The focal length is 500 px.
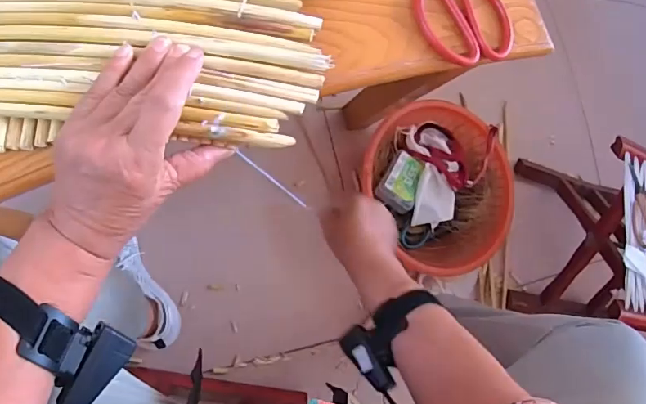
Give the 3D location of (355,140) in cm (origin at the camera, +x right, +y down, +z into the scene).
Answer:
(5.6, -10.3, 84.6)

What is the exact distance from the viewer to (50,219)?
282 millimetres

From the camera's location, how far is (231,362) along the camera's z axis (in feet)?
2.48

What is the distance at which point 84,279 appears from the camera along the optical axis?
0.28 metres

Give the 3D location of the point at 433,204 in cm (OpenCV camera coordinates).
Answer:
(17.5, 0.0, 78.5)

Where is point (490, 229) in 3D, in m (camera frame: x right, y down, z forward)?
(0.283, 0.036, 0.814)

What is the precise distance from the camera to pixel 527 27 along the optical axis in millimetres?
409

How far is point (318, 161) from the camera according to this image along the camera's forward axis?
81.6 centimetres

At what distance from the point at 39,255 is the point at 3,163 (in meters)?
0.07

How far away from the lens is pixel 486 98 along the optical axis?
935 millimetres

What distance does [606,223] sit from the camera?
0.80m

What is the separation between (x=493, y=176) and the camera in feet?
2.67

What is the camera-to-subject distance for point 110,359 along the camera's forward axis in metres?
0.30
